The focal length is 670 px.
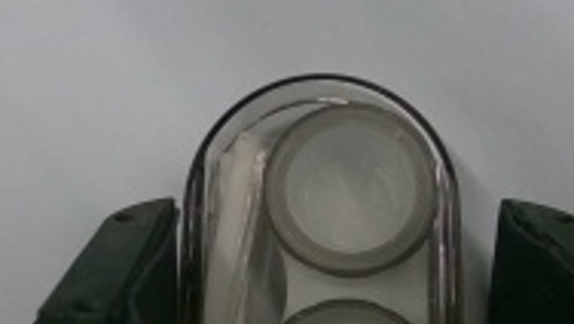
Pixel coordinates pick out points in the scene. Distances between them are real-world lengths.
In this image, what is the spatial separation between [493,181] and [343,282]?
0.036m

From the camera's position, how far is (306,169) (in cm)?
10.1

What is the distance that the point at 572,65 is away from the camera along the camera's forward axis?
119 millimetres

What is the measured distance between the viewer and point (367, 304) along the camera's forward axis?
0.093 m

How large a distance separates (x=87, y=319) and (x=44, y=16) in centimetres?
8.5

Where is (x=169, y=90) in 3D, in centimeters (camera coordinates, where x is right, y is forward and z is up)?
(-2.2, 12.4, 1.3)

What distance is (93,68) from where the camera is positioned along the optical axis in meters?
0.127

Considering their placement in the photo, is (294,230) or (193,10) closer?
(294,230)

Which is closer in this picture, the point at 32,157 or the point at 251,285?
the point at 251,285

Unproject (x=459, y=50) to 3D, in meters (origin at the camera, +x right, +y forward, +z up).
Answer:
(0.031, 0.122, 0.020)

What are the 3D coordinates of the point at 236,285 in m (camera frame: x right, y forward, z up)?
(-0.007, 0.097, -0.018)

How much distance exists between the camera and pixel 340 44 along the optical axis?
0.124 metres

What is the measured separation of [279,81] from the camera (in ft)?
0.404

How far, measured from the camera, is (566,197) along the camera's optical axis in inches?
4.45

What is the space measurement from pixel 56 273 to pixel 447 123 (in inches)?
2.92

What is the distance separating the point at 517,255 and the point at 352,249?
0.023 m

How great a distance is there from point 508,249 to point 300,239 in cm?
2.9

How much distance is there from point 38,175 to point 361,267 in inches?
2.52

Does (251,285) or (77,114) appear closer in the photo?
(251,285)

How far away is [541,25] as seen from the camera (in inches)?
4.79

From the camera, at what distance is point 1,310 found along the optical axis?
0.116 metres
